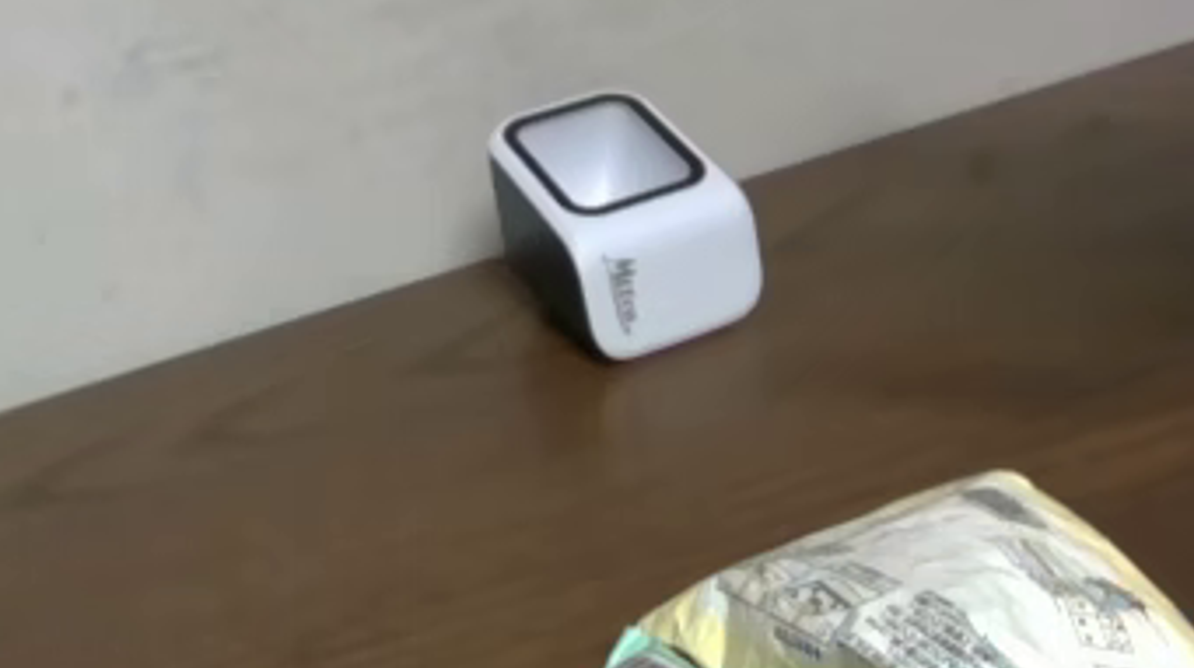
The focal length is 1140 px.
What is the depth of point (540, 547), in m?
0.402
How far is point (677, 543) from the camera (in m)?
0.391
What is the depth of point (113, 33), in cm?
51.5
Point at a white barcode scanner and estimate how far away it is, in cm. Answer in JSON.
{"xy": [628, 225], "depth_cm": 47.7}
